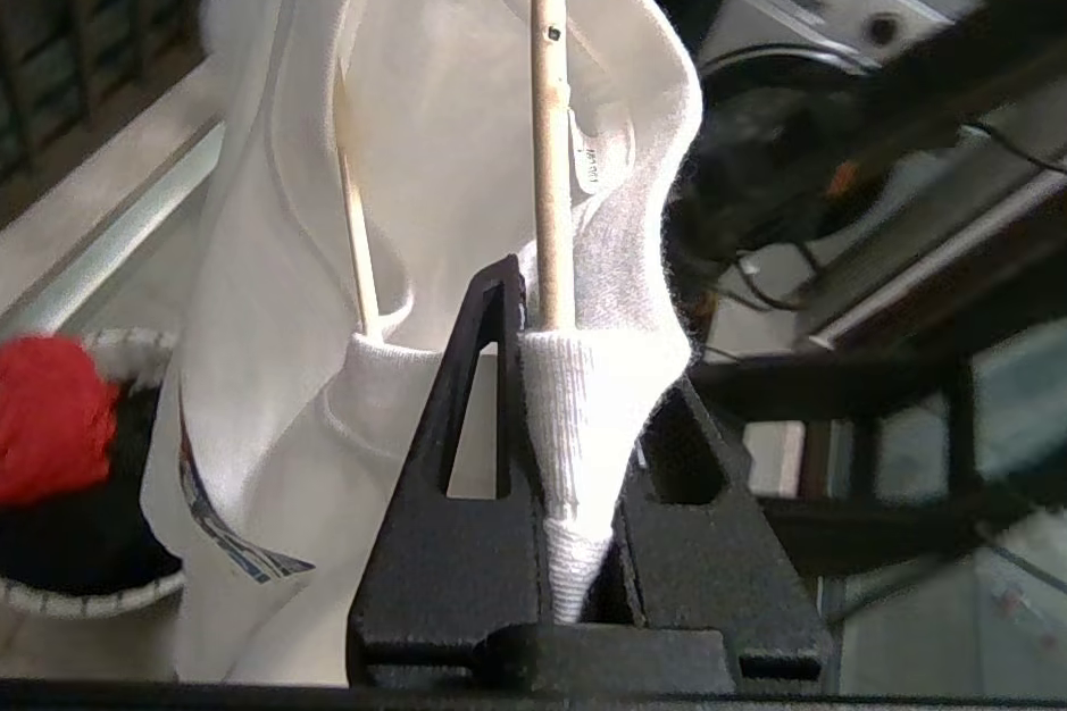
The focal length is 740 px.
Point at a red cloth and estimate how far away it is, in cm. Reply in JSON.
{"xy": [30, 442], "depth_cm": 85.6}
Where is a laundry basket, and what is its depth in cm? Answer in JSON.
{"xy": [131, 351], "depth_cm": 95.7}
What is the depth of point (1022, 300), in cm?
126.2
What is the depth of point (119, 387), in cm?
96.5
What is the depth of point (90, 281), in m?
1.144
